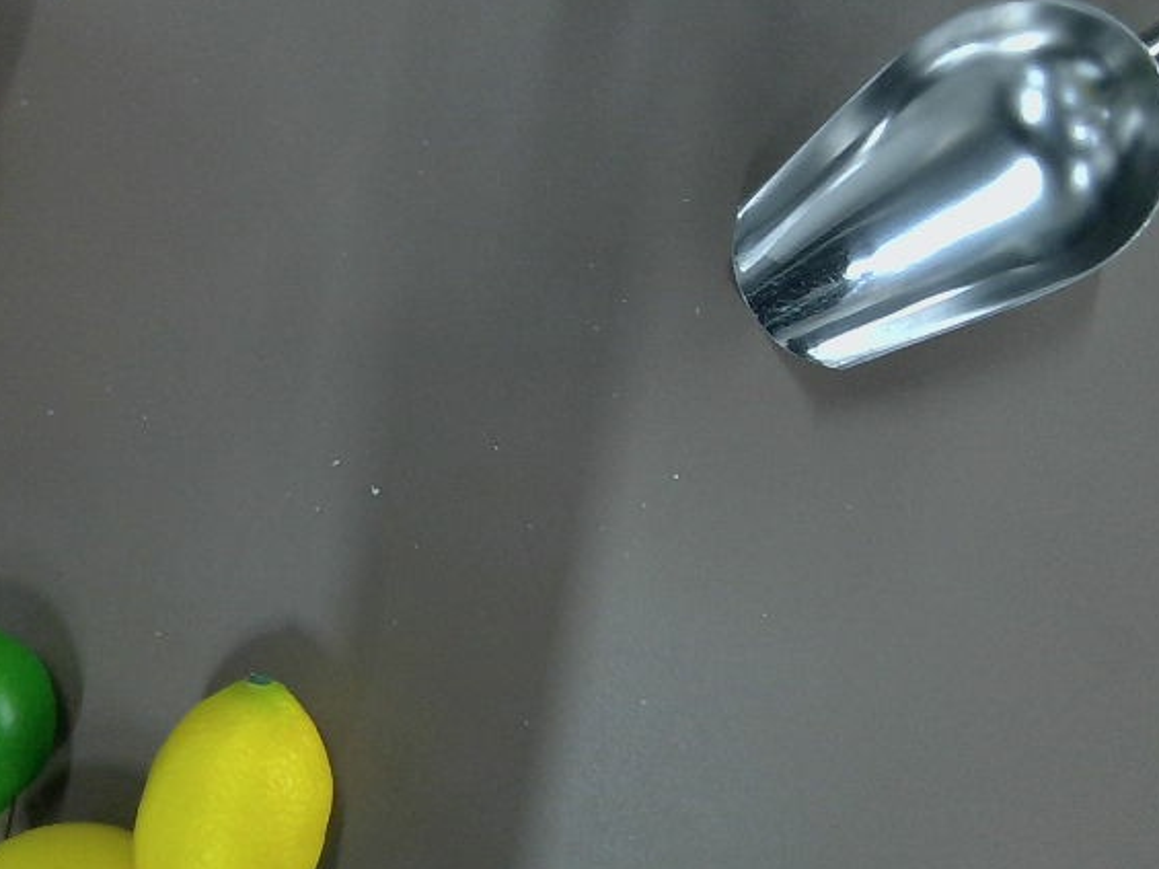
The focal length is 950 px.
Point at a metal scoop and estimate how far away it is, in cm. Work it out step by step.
Position in the image: (1001, 159)
Opposite edges: (942, 24), (1052, 288)
Size in pixels = √((1052 − 942)² + (288 − 24)²) = 286 px
True size ≈ 9.7 cm
Depth = focal length × true size / size in pixels = 950 × 9.7 / 286 = 32.2 cm
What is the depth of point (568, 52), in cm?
36.9
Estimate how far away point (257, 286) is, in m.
0.382
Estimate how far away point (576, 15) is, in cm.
36.9
